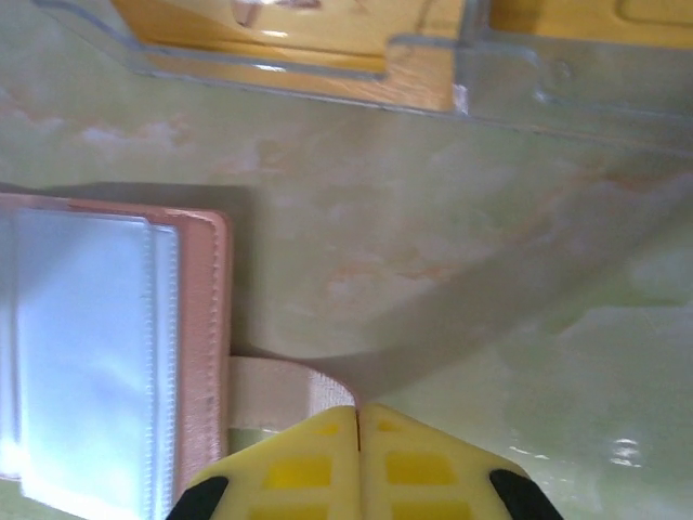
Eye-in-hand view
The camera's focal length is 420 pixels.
[request] Checking alignment with the golden-yellow credit cards seen at 272,33: does the arm go left or right?
[reply] Left
[request] I want to know how far the golden-yellow credit cards seen at 272,33 is from the camera. [millimeters]
[reply] ~95 mm
[request] in gripper frame, up/down to the golden-yellow credit cards seen at 272,33? [millimeters]
[reply] Up: 79 mm
